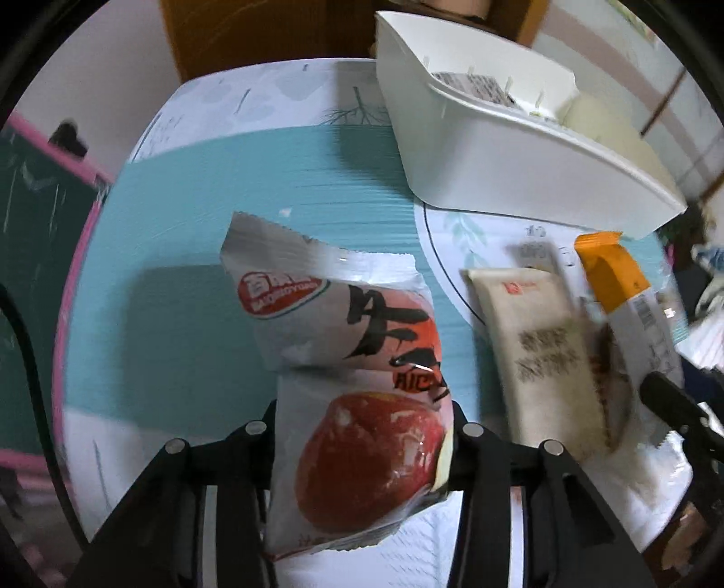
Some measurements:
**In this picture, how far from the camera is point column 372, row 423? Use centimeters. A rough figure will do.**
around 6 centimeters

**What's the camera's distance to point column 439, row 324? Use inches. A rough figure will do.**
around 6 inches

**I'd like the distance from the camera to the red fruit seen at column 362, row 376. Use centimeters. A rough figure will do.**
around 8 centimeters

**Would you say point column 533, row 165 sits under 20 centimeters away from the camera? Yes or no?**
yes

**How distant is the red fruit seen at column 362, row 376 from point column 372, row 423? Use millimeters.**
around 17 millimeters

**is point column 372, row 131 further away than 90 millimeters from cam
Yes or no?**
yes

